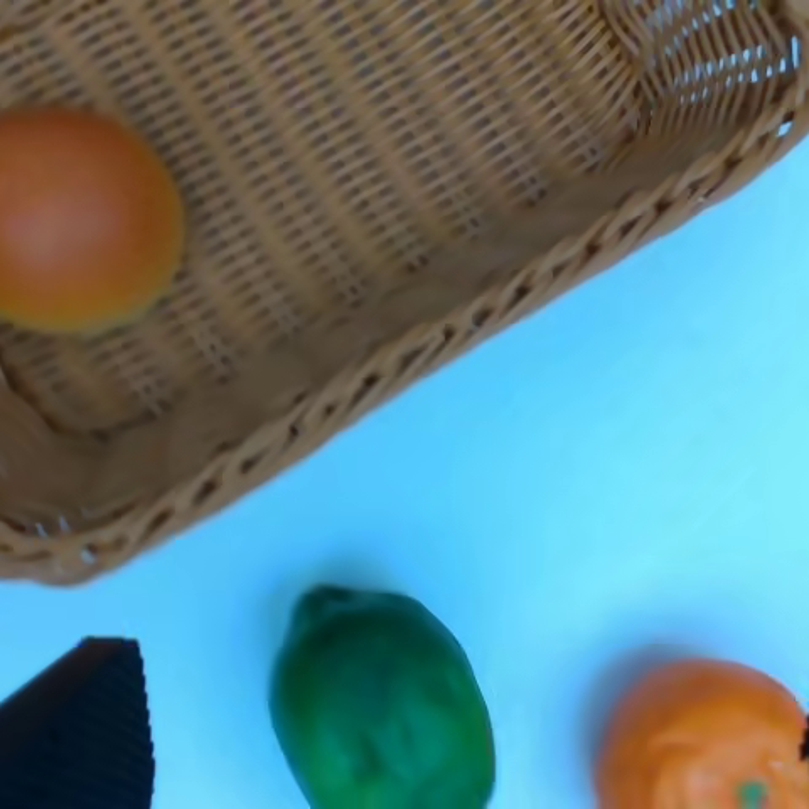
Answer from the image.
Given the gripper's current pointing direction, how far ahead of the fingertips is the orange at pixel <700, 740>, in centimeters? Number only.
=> 13.6
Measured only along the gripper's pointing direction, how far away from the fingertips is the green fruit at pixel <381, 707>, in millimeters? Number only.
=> 122
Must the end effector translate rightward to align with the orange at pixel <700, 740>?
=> Yes.
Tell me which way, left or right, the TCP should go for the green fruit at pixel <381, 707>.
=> left
